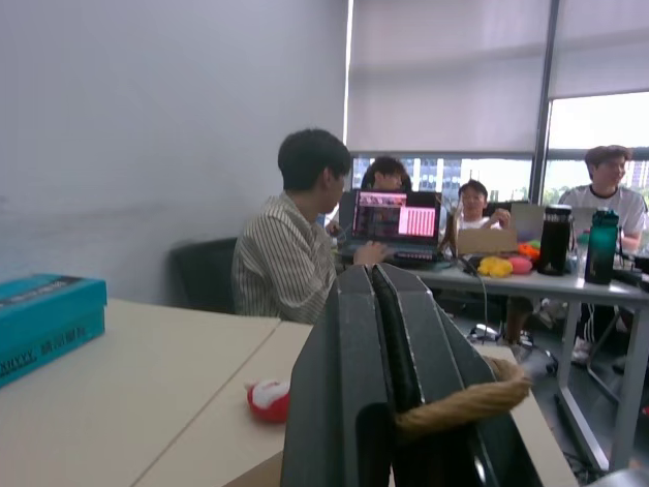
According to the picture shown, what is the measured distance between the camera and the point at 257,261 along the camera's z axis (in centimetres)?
94.2

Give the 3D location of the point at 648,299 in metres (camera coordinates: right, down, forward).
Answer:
(0.804, 0.139, 1.001)

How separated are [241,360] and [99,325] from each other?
0.823 ft

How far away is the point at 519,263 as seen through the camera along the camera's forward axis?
1.218 meters

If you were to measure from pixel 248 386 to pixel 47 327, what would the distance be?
29.9 cm

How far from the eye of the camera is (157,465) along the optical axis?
37.9 cm

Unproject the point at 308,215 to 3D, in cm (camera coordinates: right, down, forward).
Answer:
(-4.2, -7.1, 105.5)

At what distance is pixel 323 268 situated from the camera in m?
1.041

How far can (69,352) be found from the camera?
59.0cm

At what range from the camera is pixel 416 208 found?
1.430 meters

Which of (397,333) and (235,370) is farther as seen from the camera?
(235,370)

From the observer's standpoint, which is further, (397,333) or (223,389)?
(223,389)

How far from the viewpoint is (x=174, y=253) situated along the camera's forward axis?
1.054m

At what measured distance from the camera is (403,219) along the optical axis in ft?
4.773

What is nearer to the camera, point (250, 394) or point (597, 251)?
point (250, 394)

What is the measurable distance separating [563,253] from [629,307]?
22.8 centimetres

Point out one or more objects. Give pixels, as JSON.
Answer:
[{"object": "twisted cord handle", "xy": [460, 402]}]
